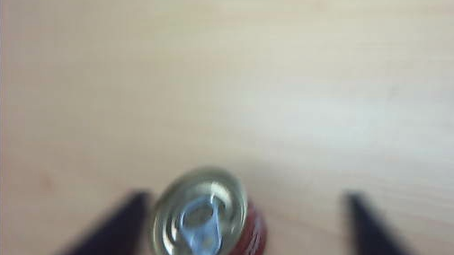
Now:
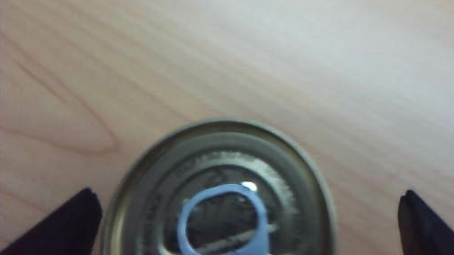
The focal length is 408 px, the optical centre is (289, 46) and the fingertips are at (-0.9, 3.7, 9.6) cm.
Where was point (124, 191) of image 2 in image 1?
[158, 205]
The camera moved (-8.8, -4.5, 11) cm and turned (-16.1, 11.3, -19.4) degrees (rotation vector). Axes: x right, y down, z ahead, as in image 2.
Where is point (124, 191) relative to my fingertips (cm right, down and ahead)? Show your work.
Same point in image 1: (158, 205)
Lens distortion: small
Corrected for the turn = (158, 205) rotated by (16.1, -11.3, 19.4) degrees = (43, 26)
Disparity in y = 26 - 191 = -165 px
Pixels from centre = 26 - 46 = -20 px
Depth = (focal length · move down - pixels from centre · move ahead) / disparity = (408 · (-4.5) - (-20) · 11) / (-165) = (-1836 - (-220)) / (-165) = -1616 / (-165) = 9.8 cm
Right of the camera = (x - centre x) · depth / focal length = (124 - 289) · 9.8 / 408 = -4.0 cm
Down from the camera = (y - centre y) · depth / focal length = (191 - 46) · 9.8 / 408 = 3.5 cm
Offset = (right, down, depth) - fingertips = (-4.0, 3.5, 9.8) - (-0.9, 3.7, 9.6) = (-3.1, -0.2, 0.2) cm
If I closed now, would that point be between the fingertips? maybe
